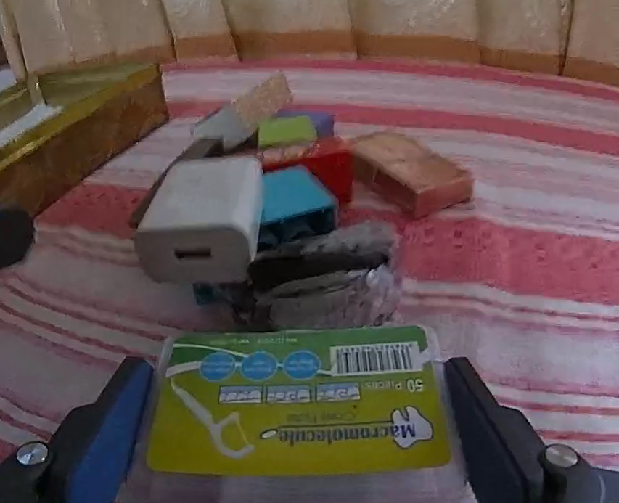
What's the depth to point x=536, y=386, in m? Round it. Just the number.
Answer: 0.13
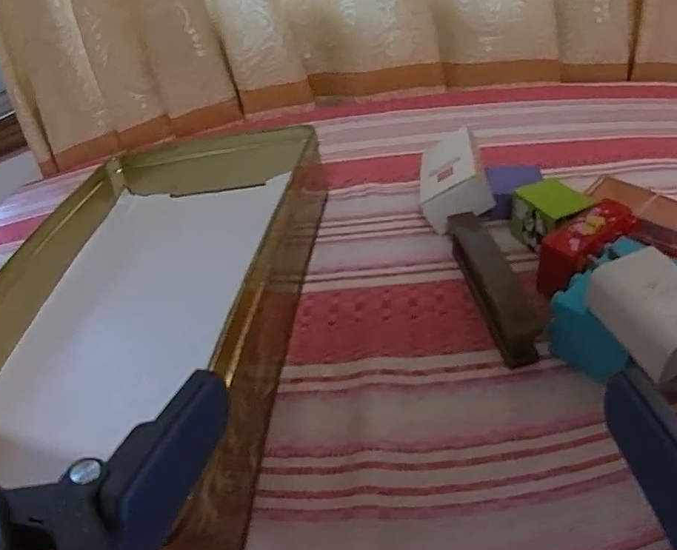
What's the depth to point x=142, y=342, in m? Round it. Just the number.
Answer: 0.23
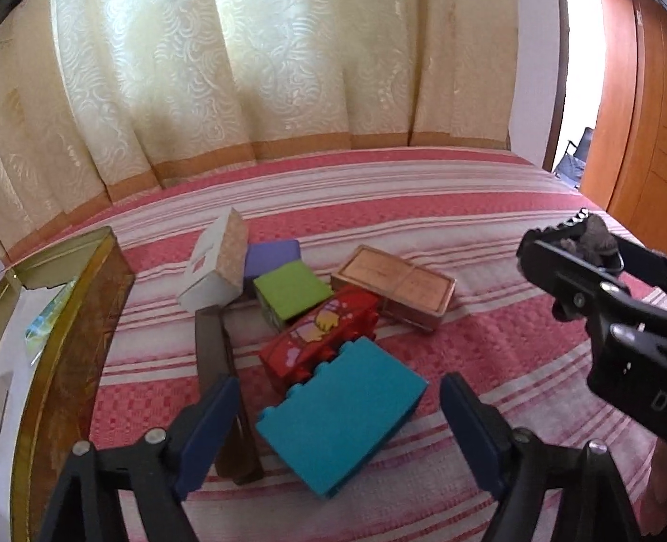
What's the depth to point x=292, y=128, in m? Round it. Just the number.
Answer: 0.40
